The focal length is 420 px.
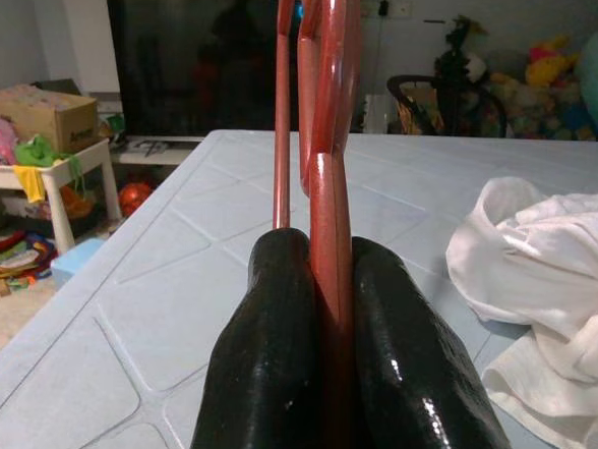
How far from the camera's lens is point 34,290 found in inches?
61.13

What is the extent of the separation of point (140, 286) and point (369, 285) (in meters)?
0.273

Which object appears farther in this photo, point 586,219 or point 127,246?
point 127,246

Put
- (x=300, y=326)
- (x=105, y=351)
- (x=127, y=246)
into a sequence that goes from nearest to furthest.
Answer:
(x=300, y=326)
(x=105, y=351)
(x=127, y=246)

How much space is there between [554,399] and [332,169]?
0.217 metres

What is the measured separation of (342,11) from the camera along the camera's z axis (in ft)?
0.279

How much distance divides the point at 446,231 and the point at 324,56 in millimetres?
370

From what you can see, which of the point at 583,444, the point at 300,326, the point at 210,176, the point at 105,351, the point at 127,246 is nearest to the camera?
the point at 300,326

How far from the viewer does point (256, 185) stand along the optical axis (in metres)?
0.528

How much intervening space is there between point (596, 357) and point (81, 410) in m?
0.261

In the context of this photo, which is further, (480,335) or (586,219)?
(480,335)

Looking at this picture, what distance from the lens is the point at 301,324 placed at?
6.2 centimetres

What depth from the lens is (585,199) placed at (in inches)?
11.03

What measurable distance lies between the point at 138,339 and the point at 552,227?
0.813 ft

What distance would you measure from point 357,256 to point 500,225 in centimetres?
20.4

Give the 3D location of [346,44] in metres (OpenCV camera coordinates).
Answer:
(0.010, -0.037, 0.084)

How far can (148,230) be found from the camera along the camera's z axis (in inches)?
15.63

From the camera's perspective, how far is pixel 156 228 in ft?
1.320

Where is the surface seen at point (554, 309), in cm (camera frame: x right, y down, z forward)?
(14.3, 4.7, 23.0)

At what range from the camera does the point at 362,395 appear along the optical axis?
61 millimetres

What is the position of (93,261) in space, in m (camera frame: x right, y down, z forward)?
(-0.169, 0.030, 0.341)

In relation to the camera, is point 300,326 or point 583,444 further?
point 583,444

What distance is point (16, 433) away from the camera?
19.3 cm
